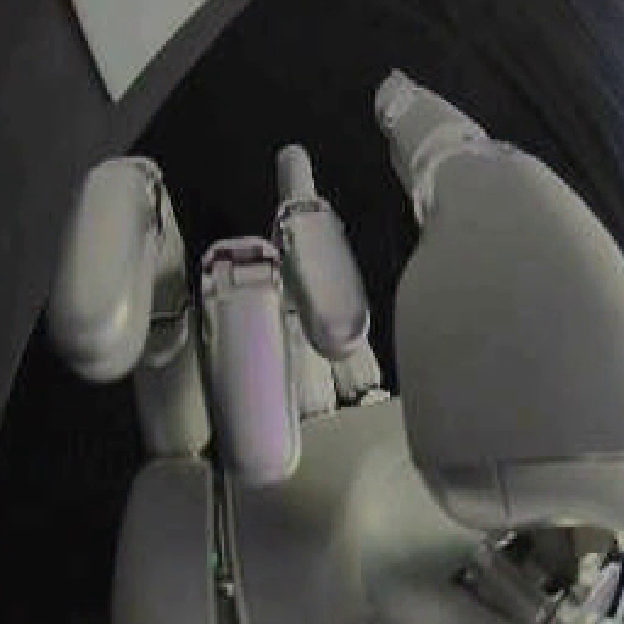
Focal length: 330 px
Let me check the distance from the point at <108, 115> to the point at <115, 79>. In inches, please. -> 1.5 inches.
What distance is the point at <157, 23> from the camera at (inches)? -> 7.0 inches.
Estimate, in the real 3D scene, the distance from the point at <127, 71> to the point at <157, 23>. In inches, please. -> 1.3 inches.
Depth reading at the point at <127, 71> (inches)? -> 7.2 inches.
Along the viewing direction, how far away is the point at <115, 79> (inches)? -> 7.0 inches.
How far is the point at <108, 115> from me, looking through this camera (inches)? -> 8.2 inches.
